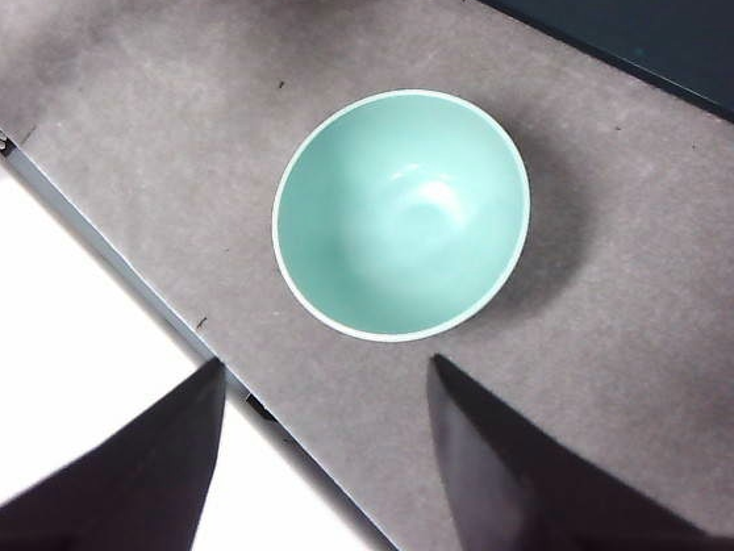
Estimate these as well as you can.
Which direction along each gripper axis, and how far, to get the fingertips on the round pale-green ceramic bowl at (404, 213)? The gripper should go 0.044m to the right, 0.035m down and 0.201m forward.
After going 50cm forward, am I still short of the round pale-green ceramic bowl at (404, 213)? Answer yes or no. no
